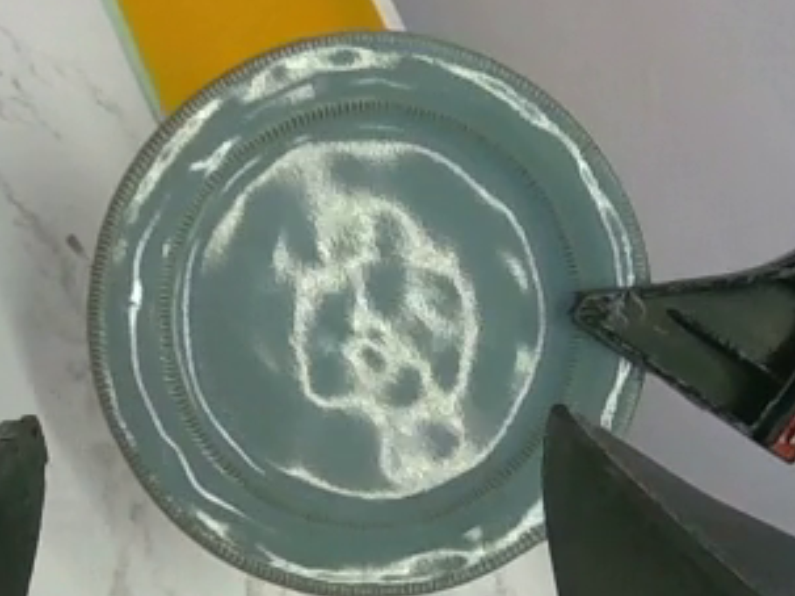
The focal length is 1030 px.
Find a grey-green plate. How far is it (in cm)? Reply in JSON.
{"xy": [352, 242], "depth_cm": 38.3}
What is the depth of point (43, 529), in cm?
43.8
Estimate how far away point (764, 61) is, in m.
0.737
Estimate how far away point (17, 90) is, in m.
0.523
